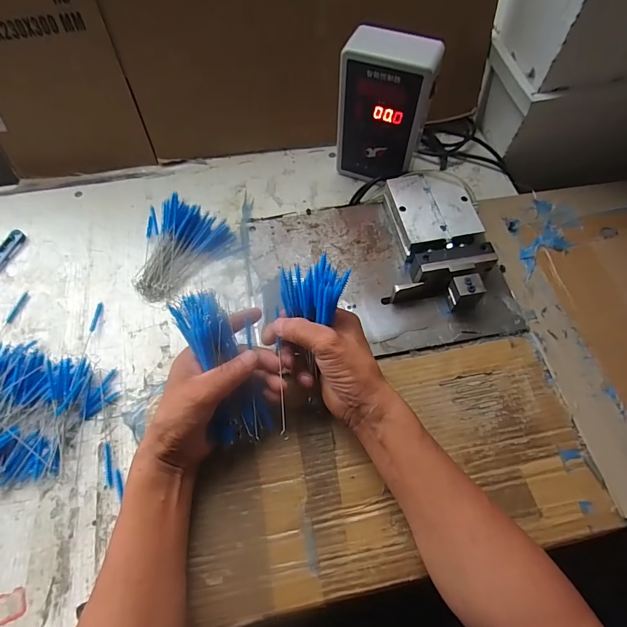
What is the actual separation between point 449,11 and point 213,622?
2.545ft

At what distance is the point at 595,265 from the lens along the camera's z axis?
1.645ft

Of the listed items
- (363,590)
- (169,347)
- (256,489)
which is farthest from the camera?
(169,347)

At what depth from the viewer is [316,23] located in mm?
530

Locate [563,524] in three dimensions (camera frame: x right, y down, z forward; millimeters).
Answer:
(239, 202, 366)

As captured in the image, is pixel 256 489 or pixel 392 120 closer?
pixel 256 489

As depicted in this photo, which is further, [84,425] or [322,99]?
[322,99]

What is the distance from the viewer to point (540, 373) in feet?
1.425

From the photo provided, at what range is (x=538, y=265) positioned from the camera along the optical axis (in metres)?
0.503

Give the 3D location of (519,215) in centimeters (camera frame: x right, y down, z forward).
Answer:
(29.2, -13.9, 54.1)

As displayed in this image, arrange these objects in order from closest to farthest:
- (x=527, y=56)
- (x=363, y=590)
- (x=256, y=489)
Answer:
(x=363, y=590)
(x=256, y=489)
(x=527, y=56)

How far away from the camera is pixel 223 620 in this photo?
33.7 cm

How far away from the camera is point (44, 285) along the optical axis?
1.653 feet

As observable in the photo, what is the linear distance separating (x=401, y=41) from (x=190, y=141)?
345 mm

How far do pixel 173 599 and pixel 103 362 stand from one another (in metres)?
0.255

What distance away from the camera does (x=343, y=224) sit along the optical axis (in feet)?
1.740

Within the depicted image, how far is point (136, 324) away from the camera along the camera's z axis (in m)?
0.475

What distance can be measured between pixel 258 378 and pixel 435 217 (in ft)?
0.982

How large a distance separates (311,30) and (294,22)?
2.6 cm

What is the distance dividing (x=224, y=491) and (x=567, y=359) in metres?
0.408

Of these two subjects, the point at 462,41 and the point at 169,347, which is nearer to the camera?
the point at 169,347

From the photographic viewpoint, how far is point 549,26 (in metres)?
0.465

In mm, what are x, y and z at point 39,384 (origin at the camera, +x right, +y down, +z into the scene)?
(-302, 79, 420)
